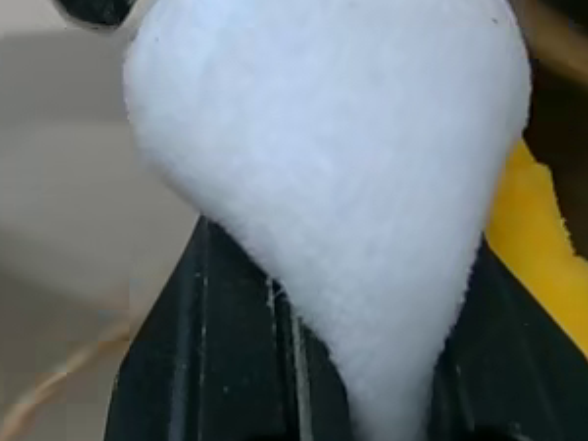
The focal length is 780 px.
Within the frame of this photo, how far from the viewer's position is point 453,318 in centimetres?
6.5

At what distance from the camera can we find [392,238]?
0.202 feet

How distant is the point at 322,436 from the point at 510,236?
4.6 centimetres

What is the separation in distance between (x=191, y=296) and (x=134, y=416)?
12mm

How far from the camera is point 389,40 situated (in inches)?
2.56

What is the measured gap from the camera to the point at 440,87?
0.065 m

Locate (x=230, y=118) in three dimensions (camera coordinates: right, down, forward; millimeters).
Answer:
(-5, -9, 64)

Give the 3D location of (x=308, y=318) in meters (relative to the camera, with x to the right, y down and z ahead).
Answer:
(0.001, 0.008, 0.063)

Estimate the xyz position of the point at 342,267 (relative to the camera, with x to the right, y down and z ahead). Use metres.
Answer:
(0.004, 0.004, 0.062)

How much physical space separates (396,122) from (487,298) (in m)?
0.017

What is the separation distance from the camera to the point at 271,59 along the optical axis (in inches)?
2.52

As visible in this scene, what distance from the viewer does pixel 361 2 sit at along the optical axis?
0.066m

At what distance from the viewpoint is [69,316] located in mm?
236

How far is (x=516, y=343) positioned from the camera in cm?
6.4

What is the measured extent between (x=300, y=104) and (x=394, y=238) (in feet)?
0.043

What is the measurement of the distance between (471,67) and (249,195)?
22mm

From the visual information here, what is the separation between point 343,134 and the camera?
62 millimetres

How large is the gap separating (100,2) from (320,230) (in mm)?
64
